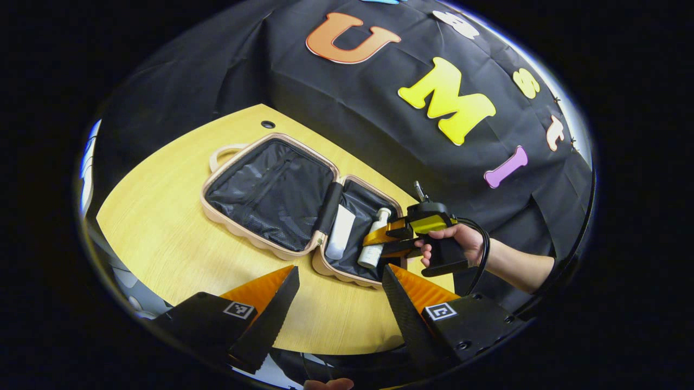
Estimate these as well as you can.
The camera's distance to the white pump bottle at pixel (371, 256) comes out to 0.344m.
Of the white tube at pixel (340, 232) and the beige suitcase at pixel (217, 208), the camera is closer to the beige suitcase.
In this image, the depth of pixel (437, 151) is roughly 0.583m.
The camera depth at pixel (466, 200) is 0.713m.
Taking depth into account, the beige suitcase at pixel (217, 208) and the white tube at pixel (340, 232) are 0.257m apart.
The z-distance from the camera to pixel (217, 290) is 0.171m.
